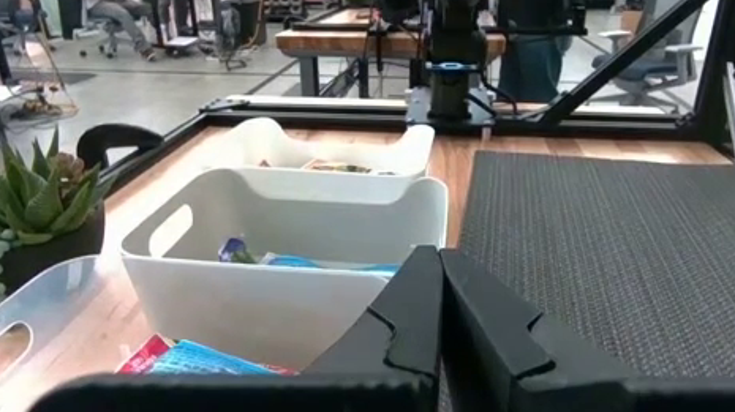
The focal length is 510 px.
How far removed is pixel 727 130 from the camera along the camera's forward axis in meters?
0.671

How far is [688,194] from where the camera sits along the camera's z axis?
0.534m

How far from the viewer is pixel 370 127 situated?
0.773 meters

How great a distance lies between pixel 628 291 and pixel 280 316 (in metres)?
0.266

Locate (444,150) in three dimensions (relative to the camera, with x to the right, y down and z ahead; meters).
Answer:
(0.106, -0.075, 0.686)

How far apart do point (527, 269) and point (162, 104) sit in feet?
10.852

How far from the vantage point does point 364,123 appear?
774 mm

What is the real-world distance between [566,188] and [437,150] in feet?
0.627

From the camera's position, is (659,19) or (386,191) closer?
(386,191)

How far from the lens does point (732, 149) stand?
2.180ft

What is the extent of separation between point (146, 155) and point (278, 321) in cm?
43.0

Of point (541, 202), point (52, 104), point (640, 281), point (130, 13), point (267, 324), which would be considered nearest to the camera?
point (267, 324)

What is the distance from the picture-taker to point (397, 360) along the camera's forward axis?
0.061 m

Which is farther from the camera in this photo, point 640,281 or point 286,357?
point 640,281

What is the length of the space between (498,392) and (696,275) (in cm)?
42.1

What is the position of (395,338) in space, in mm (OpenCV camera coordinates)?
(4, 17, 67)

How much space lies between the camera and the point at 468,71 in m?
0.702

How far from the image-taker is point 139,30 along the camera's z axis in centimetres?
447.6

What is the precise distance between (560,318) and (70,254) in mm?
362

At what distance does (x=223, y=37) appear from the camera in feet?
14.598

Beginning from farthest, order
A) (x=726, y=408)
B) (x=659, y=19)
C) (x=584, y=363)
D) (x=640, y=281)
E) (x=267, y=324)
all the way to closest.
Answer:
(x=659, y=19) → (x=640, y=281) → (x=267, y=324) → (x=584, y=363) → (x=726, y=408)

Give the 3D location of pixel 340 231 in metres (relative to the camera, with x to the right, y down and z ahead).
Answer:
(-0.021, 0.021, 0.428)

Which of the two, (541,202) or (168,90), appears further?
(168,90)
